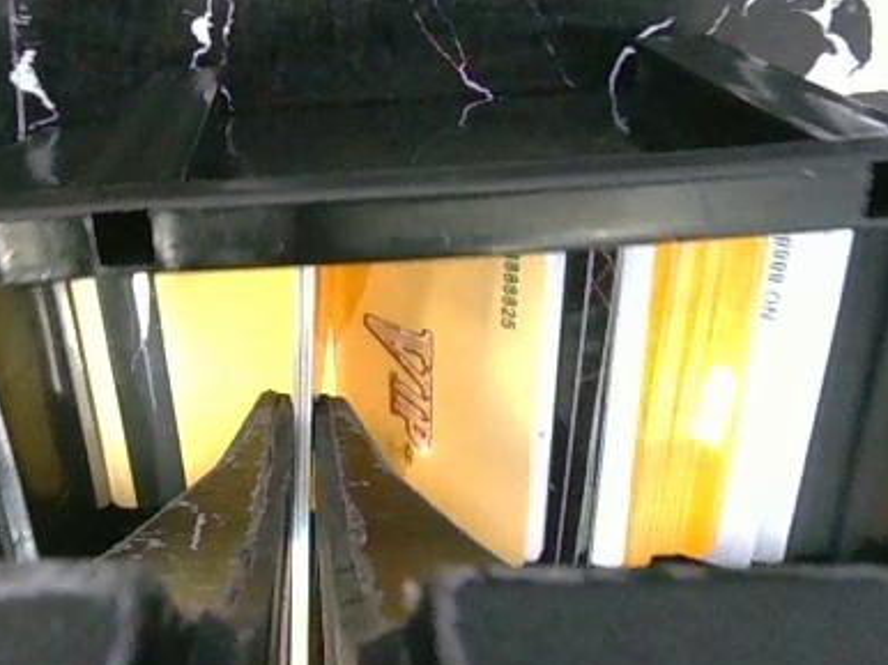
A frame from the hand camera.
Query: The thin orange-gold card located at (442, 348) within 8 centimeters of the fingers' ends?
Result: Yes.
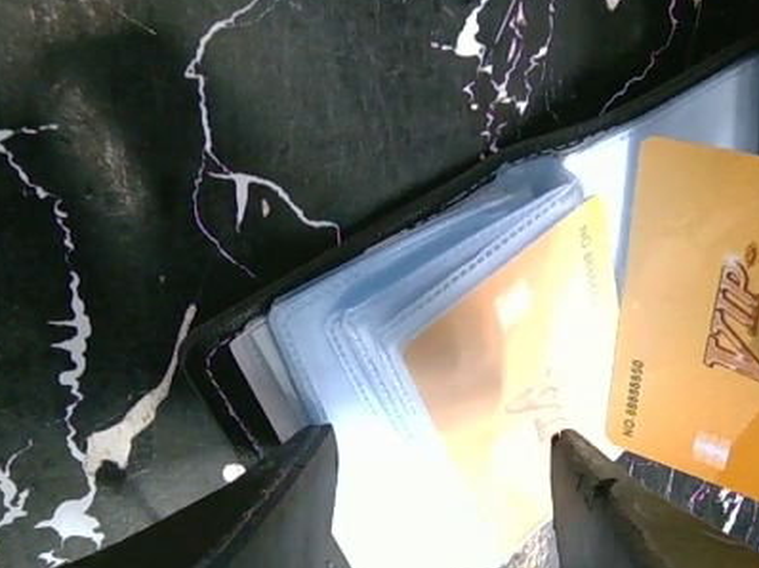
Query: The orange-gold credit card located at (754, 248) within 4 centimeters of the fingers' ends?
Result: No.
